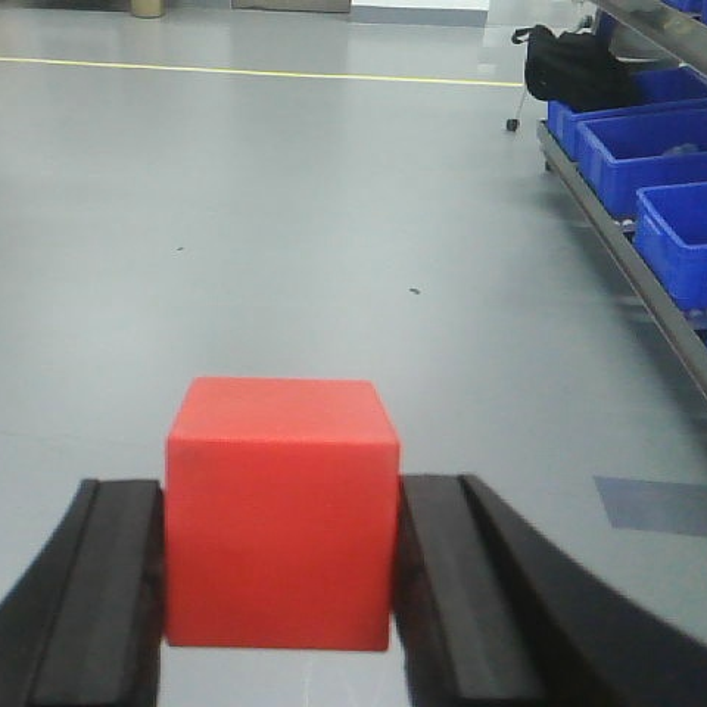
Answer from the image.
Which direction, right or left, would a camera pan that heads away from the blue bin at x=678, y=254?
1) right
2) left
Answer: 2) left
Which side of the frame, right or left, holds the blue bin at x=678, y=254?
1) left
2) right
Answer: 2) right
